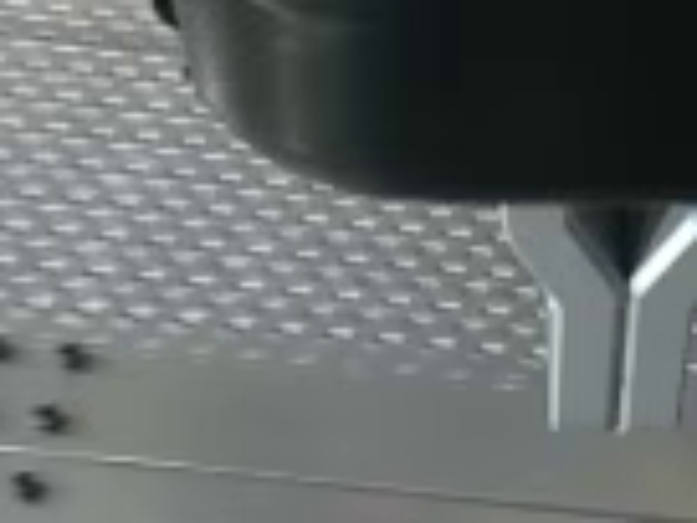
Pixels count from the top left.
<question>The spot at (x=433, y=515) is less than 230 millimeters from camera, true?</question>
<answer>no</answer>
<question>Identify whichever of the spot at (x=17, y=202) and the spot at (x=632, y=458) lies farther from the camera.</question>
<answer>the spot at (x=17, y=202)</answer>
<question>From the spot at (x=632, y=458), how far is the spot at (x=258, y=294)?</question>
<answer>164 millimeters</answer>
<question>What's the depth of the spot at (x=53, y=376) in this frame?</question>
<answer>601 millimeters</answer>
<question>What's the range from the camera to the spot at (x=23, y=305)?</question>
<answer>627 millimeters</answer>
